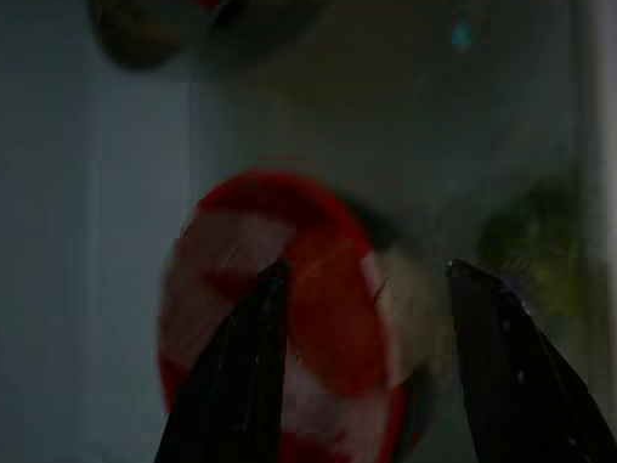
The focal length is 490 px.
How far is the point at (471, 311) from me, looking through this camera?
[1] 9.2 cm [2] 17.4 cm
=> [1]
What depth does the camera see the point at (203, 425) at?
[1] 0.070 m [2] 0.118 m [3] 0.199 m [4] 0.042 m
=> [1]
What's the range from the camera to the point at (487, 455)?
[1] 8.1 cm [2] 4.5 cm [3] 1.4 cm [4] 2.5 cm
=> [1]
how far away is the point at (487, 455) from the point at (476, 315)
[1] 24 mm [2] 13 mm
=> [1]
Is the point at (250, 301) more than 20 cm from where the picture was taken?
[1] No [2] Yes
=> [1]
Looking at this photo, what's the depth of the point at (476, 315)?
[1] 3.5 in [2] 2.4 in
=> [1]
